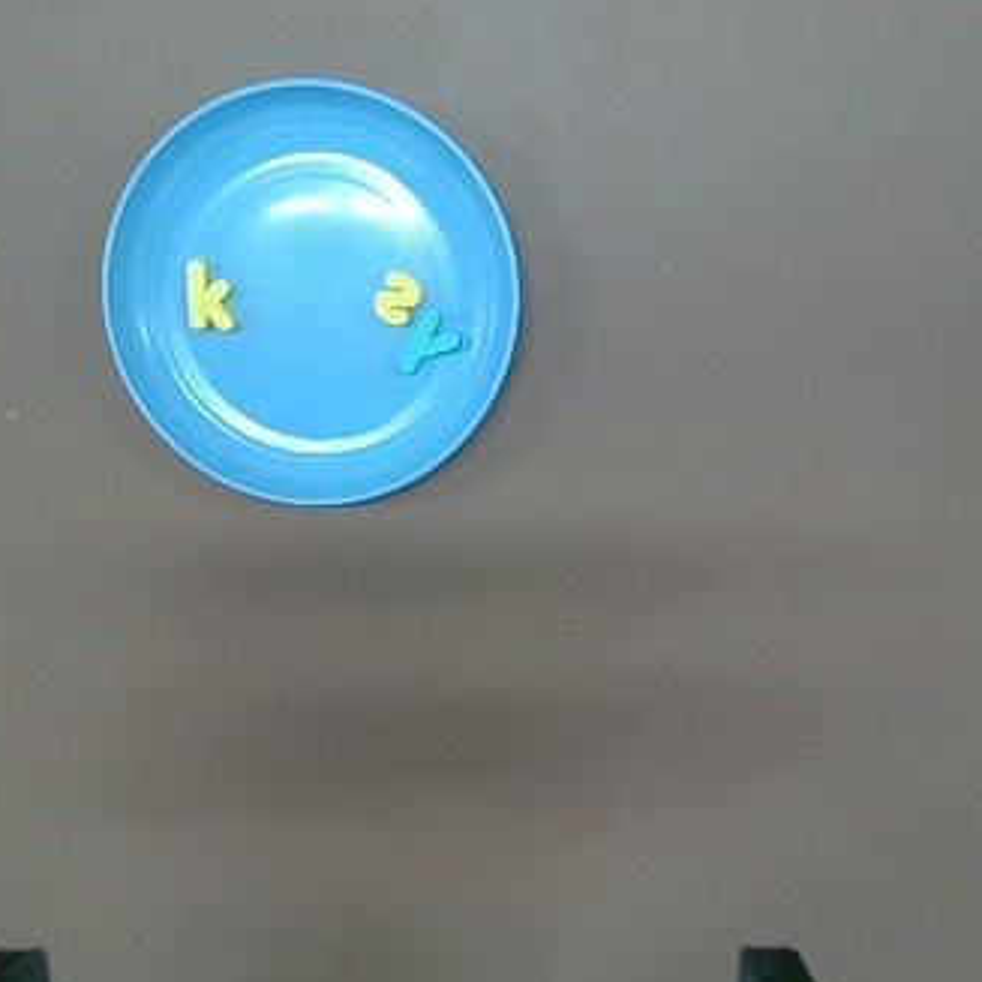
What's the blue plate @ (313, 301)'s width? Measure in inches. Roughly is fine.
8
